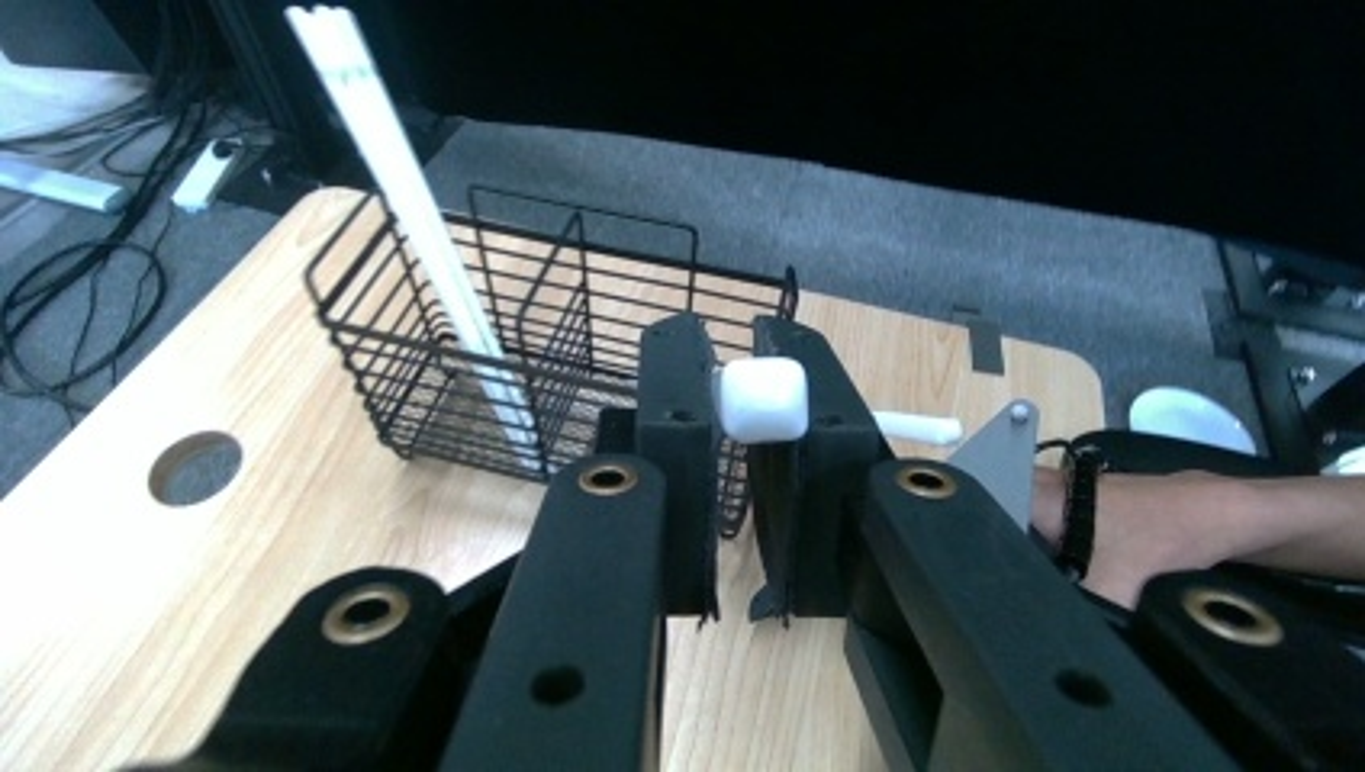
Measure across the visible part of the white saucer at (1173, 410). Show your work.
Physical size ~ 17.7 cm
Edge pixels: (1135, 404), (1242, 426)
Apparent size = sqrt((1242 - 1135)**2 + (426 - 404)**2) = 109 px
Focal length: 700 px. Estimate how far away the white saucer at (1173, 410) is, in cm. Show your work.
Distance = focal length * physical size / apparent size = 700 * 17.7 / 109 = 113.7 cm
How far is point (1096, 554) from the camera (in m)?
0.301
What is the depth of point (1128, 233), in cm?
149.6
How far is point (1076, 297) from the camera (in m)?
1.373
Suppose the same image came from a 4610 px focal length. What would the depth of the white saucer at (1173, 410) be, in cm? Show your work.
Distance = focal length * physical size / apparent size = 4610 * 17.7 / 109 = 748.6 cm
